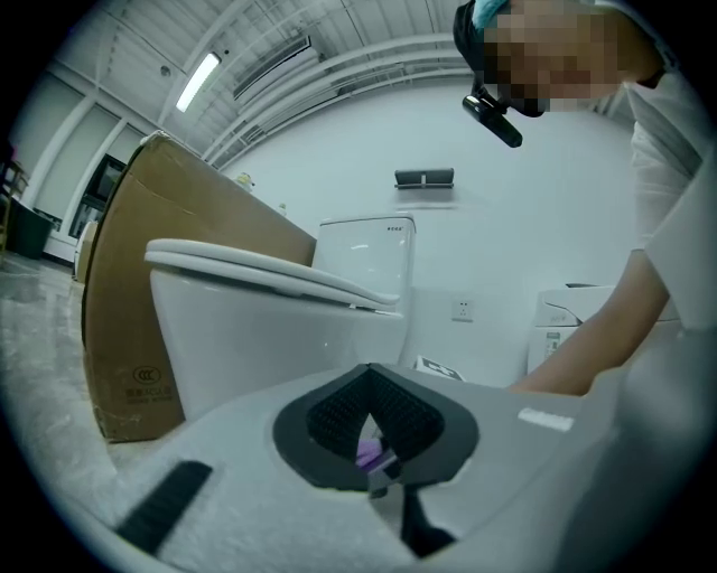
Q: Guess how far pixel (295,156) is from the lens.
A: 1386 mm
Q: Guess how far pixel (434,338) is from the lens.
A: 632 mm
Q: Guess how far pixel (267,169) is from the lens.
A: 1555 mm
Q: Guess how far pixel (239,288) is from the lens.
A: 115 mm
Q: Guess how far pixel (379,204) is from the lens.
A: 876 mm
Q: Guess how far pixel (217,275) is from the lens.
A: 103 mm
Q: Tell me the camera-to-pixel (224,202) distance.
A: 326 mm
